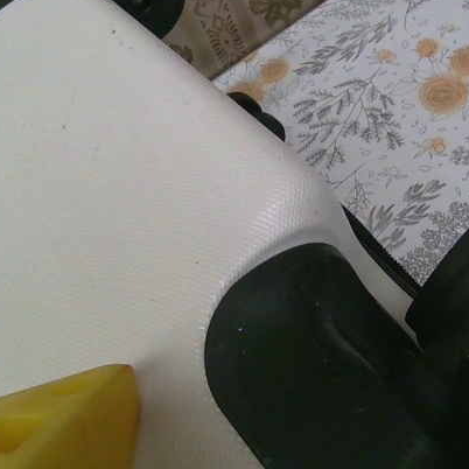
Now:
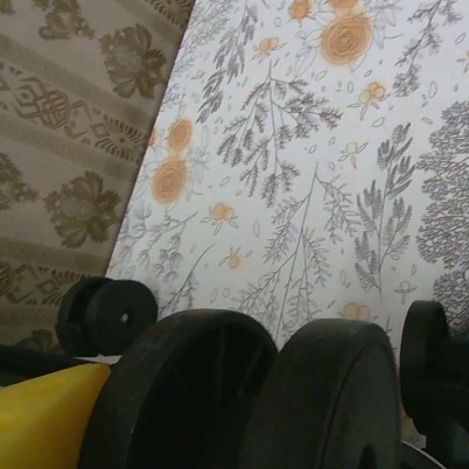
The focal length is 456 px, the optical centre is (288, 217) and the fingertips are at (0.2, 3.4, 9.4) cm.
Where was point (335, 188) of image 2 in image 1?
[362, 190]
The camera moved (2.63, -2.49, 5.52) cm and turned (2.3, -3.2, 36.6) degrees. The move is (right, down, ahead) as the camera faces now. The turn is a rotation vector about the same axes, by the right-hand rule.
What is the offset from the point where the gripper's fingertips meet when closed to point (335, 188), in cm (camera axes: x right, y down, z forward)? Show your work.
Same point in image 1: (362, 190)
Lens distortion: small
Corrected for the turn = (362, 190) rotated by (-2.3, 3.2, -36.6) degrees = (361, 160)
Disparity in y = 160 - 188 = -28 px
Pixels from centre = 160 - 217 = -57 px
Depth = (focal length * move down - pixels from centre * move ahead) / disparity = (456 * (-2.49) - (-57) * 5.52) / (-28) = (-1135.44 - (-314.64)) / (-28) = -820.8 / (-28) = 29.3 cm
Right of the camera = (x - centre x) * depth / focal length = (335 - 288) * 29.3 / 456 = 3.0 cm
Down from the camera = (y - centre y) * depth / focal length = (188 - 217) * 29.3 / 456 = -1.9 cm
Offset = (right, down, depth) - fingertips = (3.0, -1.9, 29.3) - (0.2, 3.4, 9.4) = (2.8, -5.3, 19.9) cm
Between the fingers? no
